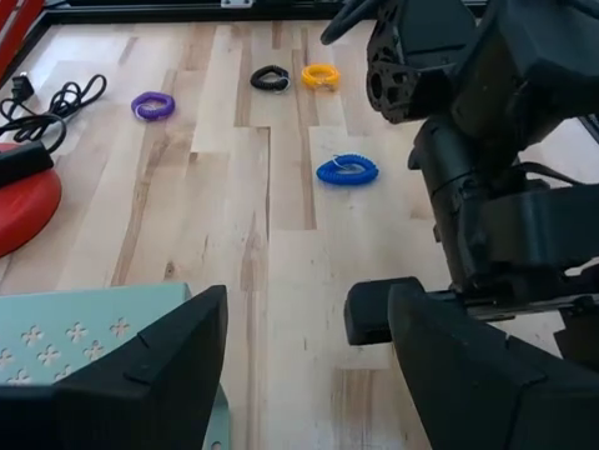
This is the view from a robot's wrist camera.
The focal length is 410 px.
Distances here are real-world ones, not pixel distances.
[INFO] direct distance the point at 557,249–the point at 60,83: 587 millimeters
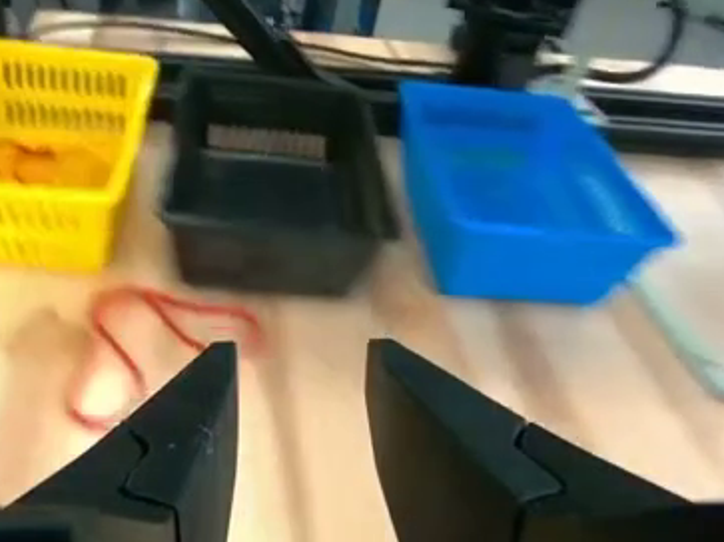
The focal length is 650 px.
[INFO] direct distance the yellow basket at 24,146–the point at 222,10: 147 millimeters
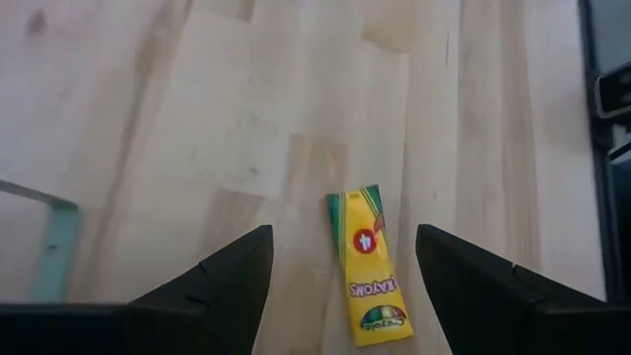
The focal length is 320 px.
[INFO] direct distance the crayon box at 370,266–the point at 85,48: 229 millimeters
